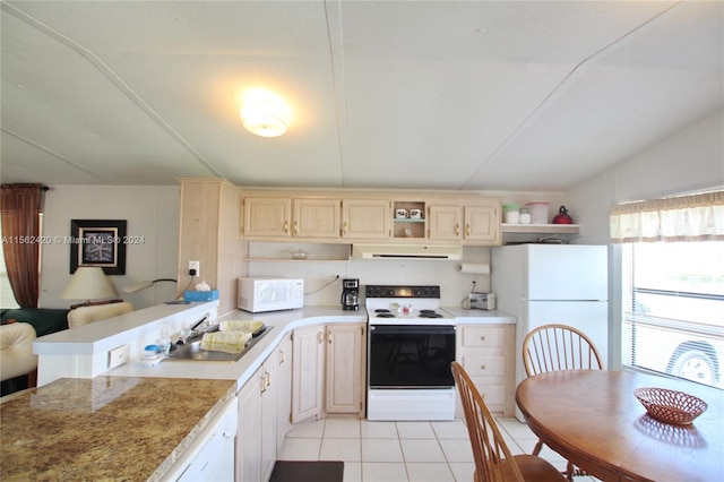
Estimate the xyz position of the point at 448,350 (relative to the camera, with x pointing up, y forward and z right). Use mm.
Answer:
(-1005, 2547, 796)

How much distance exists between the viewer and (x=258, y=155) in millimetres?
2387

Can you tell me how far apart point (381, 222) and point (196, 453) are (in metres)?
2.33

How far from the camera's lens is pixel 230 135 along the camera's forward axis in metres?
2.09

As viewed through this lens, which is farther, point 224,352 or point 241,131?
point 241,131

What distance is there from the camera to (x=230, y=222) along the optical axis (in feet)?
8.49

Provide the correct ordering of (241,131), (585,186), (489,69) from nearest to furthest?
(489,69) < (241,131) < (585,186)

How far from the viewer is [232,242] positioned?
2654mm

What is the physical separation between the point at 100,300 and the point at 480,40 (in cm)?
398

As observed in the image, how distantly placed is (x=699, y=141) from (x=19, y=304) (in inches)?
247

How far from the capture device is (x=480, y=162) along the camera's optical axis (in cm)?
246

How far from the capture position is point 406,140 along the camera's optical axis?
214cm

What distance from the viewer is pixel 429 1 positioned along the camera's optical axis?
110 centimetres

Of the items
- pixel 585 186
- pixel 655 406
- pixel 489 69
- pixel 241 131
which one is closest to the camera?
pixel 655 406

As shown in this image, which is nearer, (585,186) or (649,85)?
(649,85)

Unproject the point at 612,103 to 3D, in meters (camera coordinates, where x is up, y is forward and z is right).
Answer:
(0.88, 1.78, 1.61)

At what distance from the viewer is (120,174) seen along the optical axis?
283 cm

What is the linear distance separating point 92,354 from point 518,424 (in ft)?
10.2

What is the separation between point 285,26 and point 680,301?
10.9 ft

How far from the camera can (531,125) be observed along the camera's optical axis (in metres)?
1.96

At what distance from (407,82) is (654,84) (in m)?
1.47

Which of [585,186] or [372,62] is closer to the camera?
[372,62]

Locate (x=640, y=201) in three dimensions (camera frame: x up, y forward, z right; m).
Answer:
(0.33, 2.37, 2.38)
